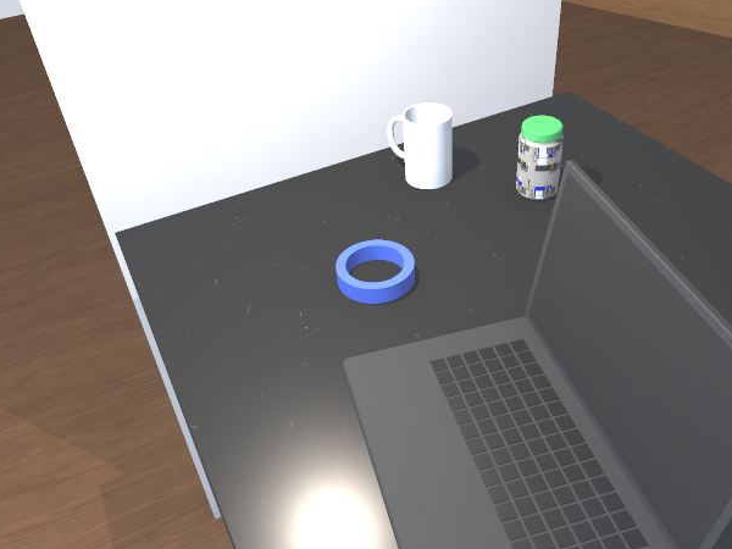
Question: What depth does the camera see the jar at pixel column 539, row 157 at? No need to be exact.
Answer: approximately 993 millimetres

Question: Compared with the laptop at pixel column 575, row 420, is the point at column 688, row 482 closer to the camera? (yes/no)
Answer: yes

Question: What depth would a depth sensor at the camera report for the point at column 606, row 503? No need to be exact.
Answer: approximately 645 millimetres

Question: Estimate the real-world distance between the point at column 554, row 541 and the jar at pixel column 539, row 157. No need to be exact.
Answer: approximately 547 millimetres

